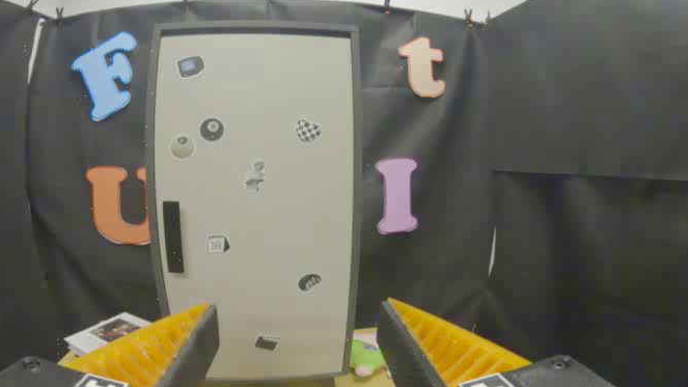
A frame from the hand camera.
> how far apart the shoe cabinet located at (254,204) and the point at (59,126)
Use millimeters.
That's roughly 935 millimeters.
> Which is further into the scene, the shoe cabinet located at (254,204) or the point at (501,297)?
The more distant is the point at (501,297).
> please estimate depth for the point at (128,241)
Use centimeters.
The depth is 94 centimeters.
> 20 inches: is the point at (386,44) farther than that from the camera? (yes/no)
Yes
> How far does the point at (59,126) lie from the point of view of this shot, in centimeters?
Depth: 84 centimeters.
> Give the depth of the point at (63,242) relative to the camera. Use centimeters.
86 centimeters from the camera.
